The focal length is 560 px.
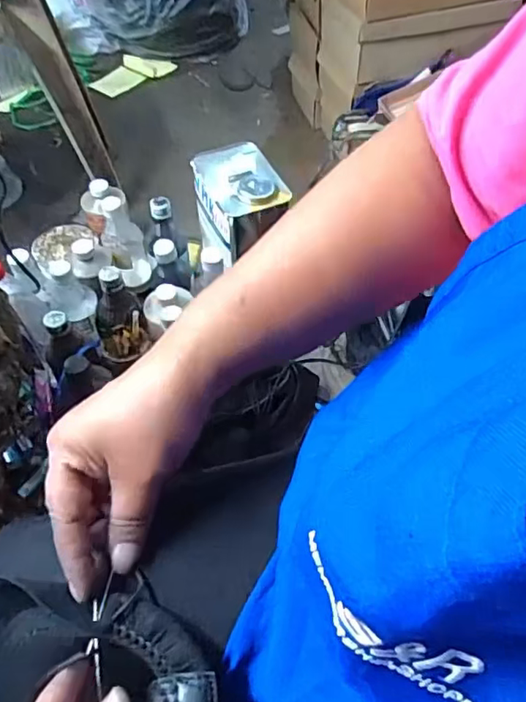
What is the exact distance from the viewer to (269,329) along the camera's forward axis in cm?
30.2

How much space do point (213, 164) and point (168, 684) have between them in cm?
73.0

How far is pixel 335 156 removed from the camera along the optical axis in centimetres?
104.6

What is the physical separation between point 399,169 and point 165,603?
260 mm

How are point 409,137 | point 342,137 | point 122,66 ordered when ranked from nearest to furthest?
point 409,137 → point 342,137 → point 122,66

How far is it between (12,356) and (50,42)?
0.576 metres

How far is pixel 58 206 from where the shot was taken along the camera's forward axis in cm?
113.2

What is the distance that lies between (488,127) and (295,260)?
0.109m

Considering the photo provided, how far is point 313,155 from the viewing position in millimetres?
1210

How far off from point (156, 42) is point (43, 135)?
1.265ft

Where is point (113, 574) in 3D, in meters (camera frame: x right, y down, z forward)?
(-0.080, 0.120, 0.301)

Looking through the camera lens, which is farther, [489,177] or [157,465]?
[157,465]

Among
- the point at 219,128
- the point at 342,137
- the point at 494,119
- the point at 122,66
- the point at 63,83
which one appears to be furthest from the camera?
the point at 122,66

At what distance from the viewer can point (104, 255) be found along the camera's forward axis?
87.6 cm

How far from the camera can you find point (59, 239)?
37.88 inches

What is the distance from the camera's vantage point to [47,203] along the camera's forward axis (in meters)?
1.138

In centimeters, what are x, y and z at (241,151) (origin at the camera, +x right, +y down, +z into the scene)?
(-3.2, -30.7, 86.8)

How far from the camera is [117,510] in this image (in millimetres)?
298

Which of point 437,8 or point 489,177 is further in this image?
point 437,8

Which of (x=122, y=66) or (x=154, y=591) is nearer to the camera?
(x=154, y=591)

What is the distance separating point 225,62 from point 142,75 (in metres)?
0.218

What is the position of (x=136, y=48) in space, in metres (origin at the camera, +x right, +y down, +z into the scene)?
(-0.307, -0.741, 1.403)

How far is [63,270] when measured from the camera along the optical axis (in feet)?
2.580
